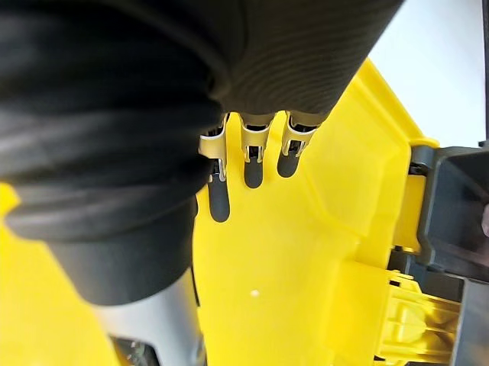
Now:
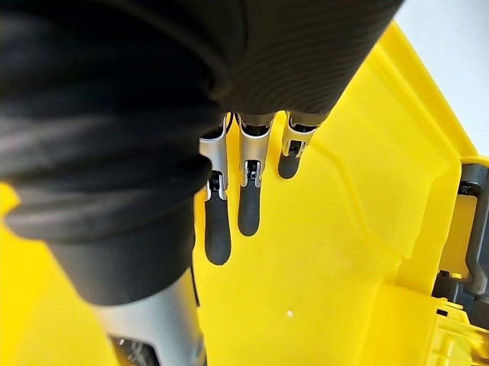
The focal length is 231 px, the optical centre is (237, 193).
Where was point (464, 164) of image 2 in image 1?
[412, 146]
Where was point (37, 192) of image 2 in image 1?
on the gripper
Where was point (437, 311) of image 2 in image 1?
[390, 282]
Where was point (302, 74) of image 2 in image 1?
on the gripper
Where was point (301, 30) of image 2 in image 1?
on the gripper
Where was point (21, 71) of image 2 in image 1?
on the gripper
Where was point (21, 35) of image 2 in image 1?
on the gripper
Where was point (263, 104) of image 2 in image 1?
on the gripper
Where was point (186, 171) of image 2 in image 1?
on the gripper
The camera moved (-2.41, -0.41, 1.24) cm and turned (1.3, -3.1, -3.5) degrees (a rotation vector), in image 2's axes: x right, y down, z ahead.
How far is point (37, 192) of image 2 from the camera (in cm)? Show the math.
Same point in image 1: it moves with the camera, so can't triangulate
Depth ≈ 4.5 cm
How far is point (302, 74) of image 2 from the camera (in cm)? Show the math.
Same point in image 1: it moves with the camera, so can't triangulate
Depth ≈ 6.3 cm
